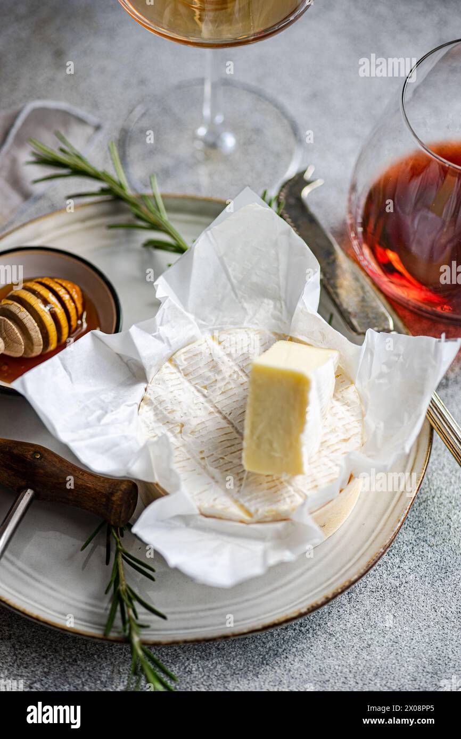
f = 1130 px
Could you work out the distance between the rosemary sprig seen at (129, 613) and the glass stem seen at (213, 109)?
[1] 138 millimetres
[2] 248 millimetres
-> 2
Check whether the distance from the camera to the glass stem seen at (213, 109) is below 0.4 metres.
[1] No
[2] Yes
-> 1
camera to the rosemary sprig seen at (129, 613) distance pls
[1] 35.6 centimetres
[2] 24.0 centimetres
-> 1
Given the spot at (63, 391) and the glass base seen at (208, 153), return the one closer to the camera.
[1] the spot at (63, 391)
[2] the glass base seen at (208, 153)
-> 1
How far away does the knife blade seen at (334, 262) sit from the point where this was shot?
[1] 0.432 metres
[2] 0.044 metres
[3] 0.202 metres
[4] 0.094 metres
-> 1
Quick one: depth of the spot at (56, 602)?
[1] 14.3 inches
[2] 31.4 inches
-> 1
